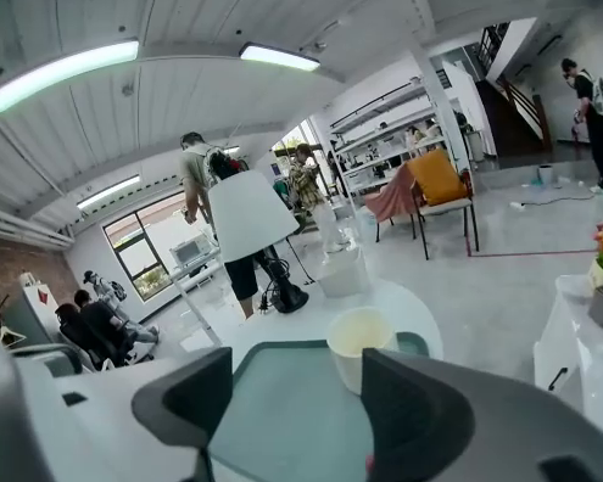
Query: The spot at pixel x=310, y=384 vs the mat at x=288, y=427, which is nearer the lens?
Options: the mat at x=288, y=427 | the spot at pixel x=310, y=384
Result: the mat at x=288, y=427
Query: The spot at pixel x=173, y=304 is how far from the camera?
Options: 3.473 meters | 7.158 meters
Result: 3.473 meters
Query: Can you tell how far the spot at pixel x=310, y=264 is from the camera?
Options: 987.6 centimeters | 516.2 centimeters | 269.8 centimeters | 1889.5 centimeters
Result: 269.8 centimeters
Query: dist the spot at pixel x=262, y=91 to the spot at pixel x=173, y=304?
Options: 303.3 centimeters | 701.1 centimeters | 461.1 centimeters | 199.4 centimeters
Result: 461.1 centimeters
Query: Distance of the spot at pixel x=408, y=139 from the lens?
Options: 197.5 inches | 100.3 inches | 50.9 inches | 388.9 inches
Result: 100.3 inches
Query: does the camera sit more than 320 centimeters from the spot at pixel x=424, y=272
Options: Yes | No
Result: No
